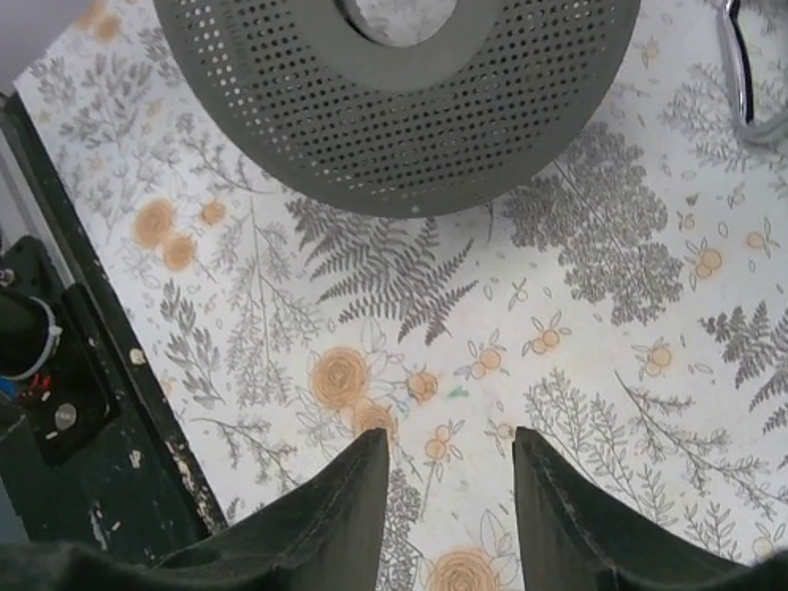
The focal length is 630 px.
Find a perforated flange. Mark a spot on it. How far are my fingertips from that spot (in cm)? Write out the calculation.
Where the fingertips would meet: pixel (449, 443), depth ≈ 14.9 cm
Perforated flange: pixel (428, 127), depth ≈ 27.4 cm
Forward = object depth - fingertip depth = 27.4 - 14.9 = 12.5 cm
Right of the fingertips ≈ -1.0 cm
Down from the fingertips ≈ -12.3 cm
Straight-line distance = √(forward² + right² + down²) = √(12.5² + (-1.0)² + (-12.3)²) = 17.6 cm
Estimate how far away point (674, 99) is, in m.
0.363
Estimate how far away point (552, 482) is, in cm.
10.6
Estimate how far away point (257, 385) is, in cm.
41.2
